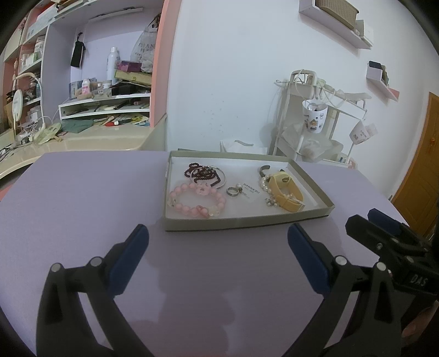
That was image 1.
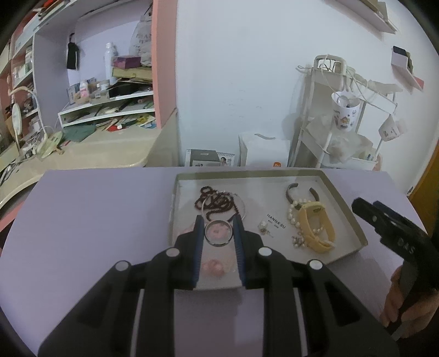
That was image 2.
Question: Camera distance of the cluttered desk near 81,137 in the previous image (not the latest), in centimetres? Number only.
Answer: 44.6

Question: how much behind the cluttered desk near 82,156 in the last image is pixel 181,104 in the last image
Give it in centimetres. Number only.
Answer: 29.6

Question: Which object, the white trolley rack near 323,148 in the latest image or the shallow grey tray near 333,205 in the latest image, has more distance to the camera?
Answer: white trolley rack

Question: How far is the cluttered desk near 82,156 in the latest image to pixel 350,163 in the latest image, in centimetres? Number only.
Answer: 96.2

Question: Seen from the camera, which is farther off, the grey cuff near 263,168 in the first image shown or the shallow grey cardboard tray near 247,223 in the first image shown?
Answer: grey cuff

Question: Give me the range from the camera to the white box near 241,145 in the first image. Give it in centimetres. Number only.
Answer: 85.7

